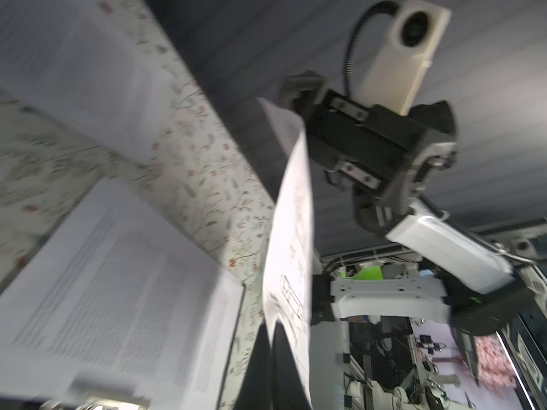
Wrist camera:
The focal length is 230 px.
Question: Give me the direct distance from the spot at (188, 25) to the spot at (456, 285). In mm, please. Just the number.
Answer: 703

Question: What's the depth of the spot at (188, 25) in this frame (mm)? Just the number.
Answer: 501

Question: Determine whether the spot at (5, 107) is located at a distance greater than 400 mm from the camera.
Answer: No

